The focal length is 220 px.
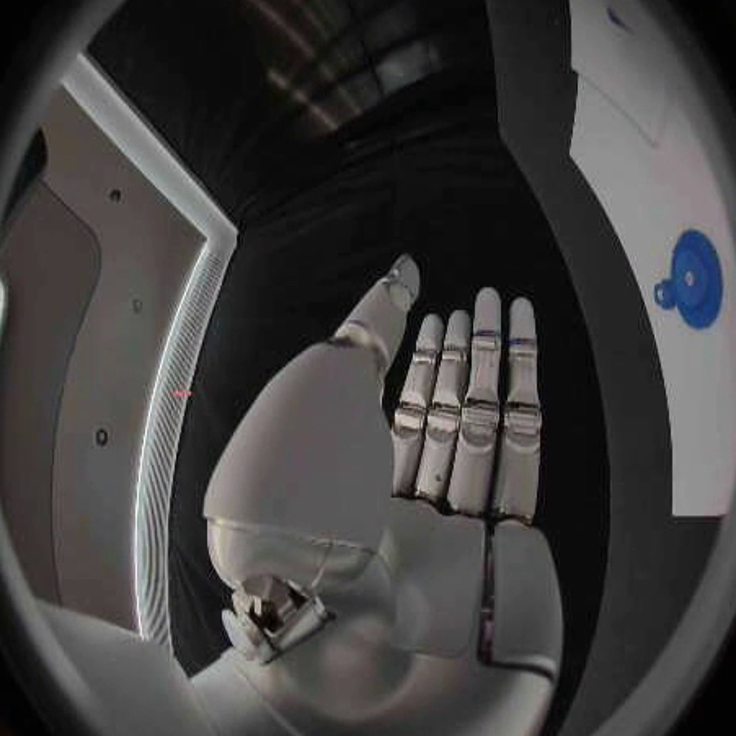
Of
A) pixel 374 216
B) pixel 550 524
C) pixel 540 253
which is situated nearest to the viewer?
pixel 550 524

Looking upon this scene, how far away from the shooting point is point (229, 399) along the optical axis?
1.012m

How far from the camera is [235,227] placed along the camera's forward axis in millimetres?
1564

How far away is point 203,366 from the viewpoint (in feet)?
4.065

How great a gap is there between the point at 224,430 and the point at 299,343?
0.566 m

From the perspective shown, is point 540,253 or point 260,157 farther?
point 260,157

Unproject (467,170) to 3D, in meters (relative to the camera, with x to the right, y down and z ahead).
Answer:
(0.430, -0.683, 0.761)

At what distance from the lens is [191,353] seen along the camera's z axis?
1.264 meters

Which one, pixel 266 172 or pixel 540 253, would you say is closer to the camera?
pixel 540 253

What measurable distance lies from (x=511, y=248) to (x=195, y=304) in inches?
72.95

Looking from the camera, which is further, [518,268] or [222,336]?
[222,336]

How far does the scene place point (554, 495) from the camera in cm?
36.7

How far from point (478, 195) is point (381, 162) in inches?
22.99

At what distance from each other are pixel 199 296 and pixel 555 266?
1.991 m

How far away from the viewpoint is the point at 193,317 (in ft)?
4.206

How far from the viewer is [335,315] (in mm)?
835

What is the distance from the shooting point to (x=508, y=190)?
658 mm

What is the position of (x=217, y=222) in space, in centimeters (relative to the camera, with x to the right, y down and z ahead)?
(-121.8, -94.8, 141.6)

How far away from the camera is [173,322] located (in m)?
1.186

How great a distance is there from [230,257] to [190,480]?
1.360 metres

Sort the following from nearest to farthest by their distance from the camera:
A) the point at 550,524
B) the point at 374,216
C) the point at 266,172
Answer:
the point at 550,524 → the point at 374,216 → the point at 266,172

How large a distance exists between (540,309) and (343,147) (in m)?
1.286

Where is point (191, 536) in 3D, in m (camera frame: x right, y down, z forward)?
(-1.022, 0.782, 0.902)
